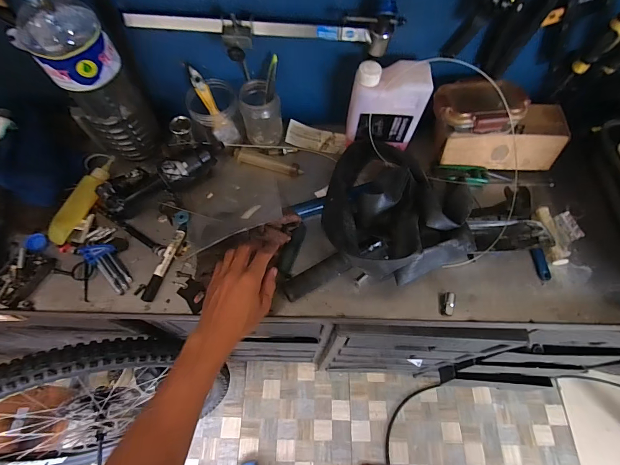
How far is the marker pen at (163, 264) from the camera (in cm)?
57.0
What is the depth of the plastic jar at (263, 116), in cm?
64.5
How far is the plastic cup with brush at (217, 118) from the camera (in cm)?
63.1
